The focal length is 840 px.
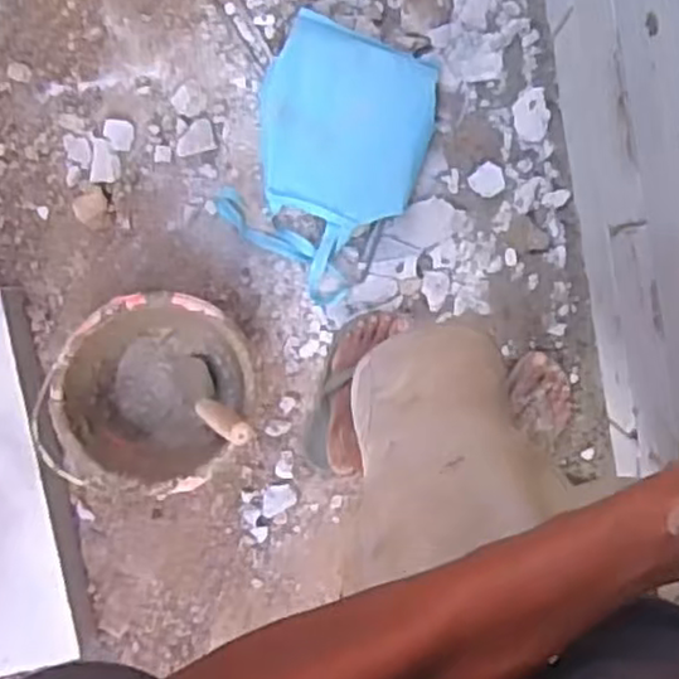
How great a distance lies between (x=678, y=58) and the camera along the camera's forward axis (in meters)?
0.70

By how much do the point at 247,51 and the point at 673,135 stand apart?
758 mm

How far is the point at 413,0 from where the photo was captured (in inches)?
50.10

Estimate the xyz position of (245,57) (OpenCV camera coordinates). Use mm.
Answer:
(-145, -439, 1297)

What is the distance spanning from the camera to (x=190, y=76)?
1.30m

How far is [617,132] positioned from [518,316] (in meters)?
0.46

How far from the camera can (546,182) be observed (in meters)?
1.26

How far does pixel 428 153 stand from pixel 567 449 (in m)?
0.52

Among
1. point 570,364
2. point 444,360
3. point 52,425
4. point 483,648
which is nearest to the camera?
point 483,648

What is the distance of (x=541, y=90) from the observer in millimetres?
1234

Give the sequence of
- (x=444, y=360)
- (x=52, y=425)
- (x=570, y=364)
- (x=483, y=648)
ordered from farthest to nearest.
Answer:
(x=570, y=364) → (x=52, y=425) → (x=444, y=360) → (x=483, y=648)

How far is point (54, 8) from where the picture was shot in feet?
4.23

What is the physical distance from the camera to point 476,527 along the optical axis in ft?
1.80

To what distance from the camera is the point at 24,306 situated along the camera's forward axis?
1.35 metres

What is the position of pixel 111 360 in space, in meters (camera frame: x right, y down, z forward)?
(-0.323, 0.028, 1.241)

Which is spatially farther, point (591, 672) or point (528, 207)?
point (528, 207)

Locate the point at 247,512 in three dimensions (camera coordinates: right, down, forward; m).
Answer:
(-0.142, 0.271, 1.372)

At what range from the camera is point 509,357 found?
1357mm

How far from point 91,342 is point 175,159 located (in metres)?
0.31

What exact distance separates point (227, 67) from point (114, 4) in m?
0.19

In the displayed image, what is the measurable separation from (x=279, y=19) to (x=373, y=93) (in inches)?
7.95

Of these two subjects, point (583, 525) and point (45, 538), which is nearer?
point (583, 525)
